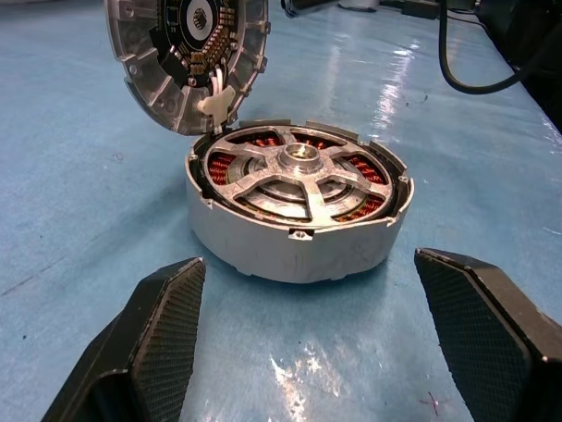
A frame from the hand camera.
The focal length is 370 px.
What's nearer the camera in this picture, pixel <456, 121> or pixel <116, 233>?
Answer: pixel <116, 233>
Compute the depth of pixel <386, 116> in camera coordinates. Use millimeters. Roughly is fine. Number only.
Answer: 298
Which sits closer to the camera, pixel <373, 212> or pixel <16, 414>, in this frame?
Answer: pixel <16, 414>
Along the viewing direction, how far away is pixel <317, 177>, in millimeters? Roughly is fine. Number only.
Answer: 145
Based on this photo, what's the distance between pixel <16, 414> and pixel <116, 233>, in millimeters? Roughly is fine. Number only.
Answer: 73
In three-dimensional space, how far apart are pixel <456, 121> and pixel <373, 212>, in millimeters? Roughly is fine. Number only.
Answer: 222
